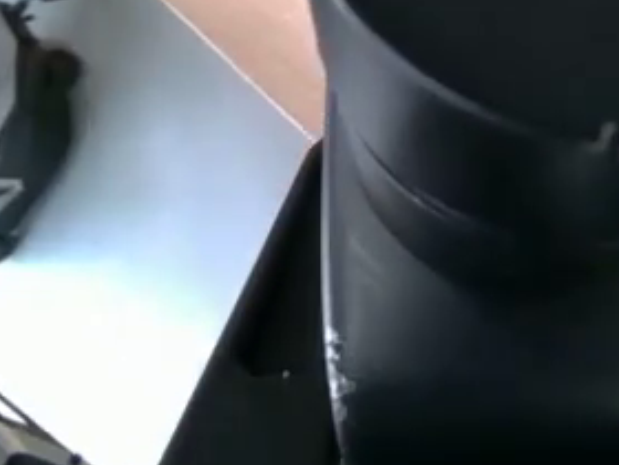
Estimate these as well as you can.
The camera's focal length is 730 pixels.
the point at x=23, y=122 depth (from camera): 181.6 centimetres
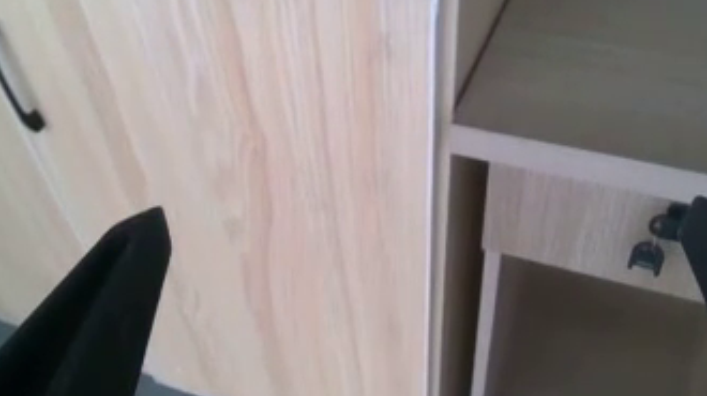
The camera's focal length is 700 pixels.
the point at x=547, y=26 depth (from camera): 57.5 centimetres
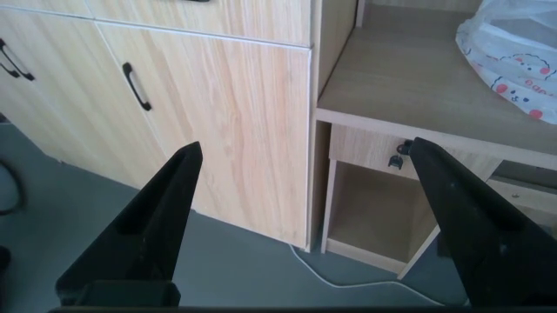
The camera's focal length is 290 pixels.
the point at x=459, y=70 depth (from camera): 54.6 centimetres
